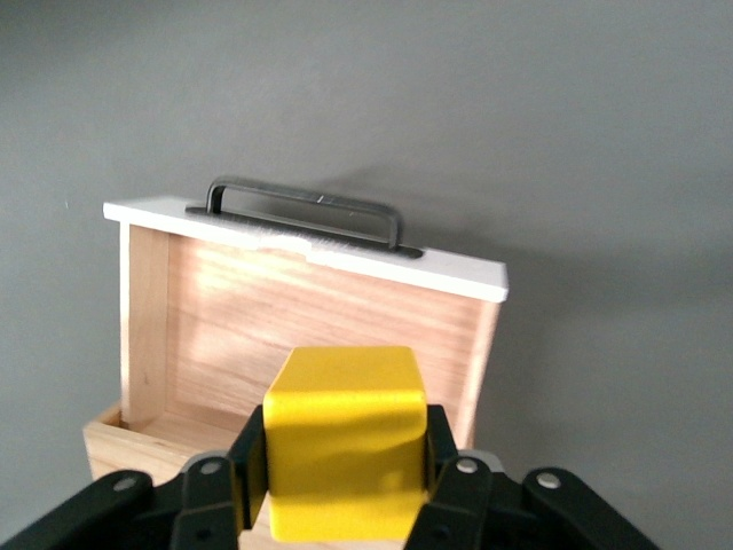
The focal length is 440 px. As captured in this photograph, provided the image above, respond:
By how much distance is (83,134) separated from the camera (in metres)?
0.52

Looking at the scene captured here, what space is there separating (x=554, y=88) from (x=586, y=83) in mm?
26

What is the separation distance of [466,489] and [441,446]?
24 mm

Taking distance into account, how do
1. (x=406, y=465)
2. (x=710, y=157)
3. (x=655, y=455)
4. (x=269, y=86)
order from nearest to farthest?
(x=406, y=465) → (x=710, y=157) → (x=269, y=86) → (x=655, y=455)

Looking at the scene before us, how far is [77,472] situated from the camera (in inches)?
29.02

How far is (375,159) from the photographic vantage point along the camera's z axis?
1.470 feet

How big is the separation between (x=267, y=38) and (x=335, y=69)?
0.07m

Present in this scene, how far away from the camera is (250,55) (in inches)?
17.33

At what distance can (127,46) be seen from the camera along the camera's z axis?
466 millimetres

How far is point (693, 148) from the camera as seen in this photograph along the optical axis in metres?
0.38

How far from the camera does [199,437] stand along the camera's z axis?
43.5 centimetres

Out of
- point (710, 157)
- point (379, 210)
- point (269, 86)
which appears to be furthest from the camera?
point (269, 86)

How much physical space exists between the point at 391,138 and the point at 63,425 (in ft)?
2.27

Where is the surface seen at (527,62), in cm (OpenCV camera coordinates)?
(13.9, -18.9, 38.7)

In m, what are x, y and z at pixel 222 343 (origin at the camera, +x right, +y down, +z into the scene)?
(-0.145, 0.065, 0.436)

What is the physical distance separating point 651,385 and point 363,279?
0.33 meters

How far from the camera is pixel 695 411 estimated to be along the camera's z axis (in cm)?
46.2

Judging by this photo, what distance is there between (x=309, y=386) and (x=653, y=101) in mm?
398

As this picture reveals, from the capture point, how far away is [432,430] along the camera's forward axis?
14.0cm

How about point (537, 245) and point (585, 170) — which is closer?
point (585, 170)

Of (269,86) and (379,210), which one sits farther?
(269,86)

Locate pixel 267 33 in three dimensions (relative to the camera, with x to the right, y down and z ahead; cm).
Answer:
(-10.0, -23.7, 42.9)
